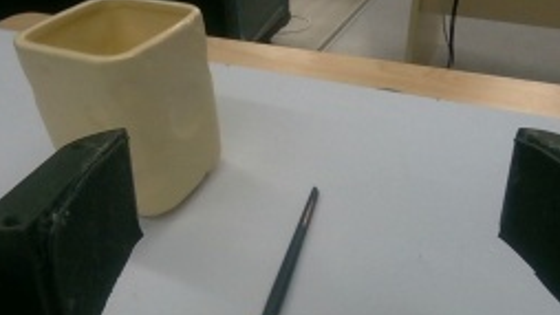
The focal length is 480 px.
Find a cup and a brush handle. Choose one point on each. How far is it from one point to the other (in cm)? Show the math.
Cup: at (142, 75), depth ≈ 24.2 cm
Brush handle: at (281, 285), depth ≈ 25.1 cm
Offset in the image plane ≈ 12.9 cm
Depth offset = 25.1 − 24.2 = 0.9 cm
Distance = √(offset in the image plane² + depth offset²) = √(12.9² + 0.9²) = 12.9 cm
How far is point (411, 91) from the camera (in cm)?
45.7
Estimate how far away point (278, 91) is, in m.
0.427
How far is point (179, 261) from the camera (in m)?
0.273
